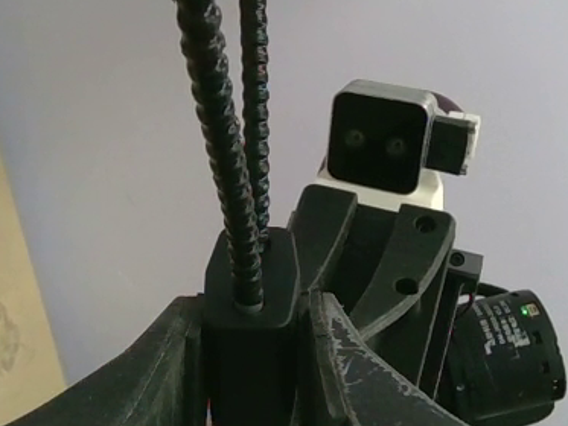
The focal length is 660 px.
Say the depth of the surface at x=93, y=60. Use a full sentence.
The surface at x=93, y=60 sits 77.0 cm from the camera.
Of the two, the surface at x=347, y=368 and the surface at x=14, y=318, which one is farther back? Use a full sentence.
Looking at the surface at x=347, y=368 and the surface at x=14, y=318, the one further back is the surface at x=14, y=318.
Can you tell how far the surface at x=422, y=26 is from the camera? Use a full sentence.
Judging by eye, the surface at x=422, y=26 is 73.4 cm from the camera.
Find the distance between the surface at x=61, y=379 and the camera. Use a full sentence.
From the viewpoint of this photo, the surface at x=61, y=379 is 74.9 cm away.
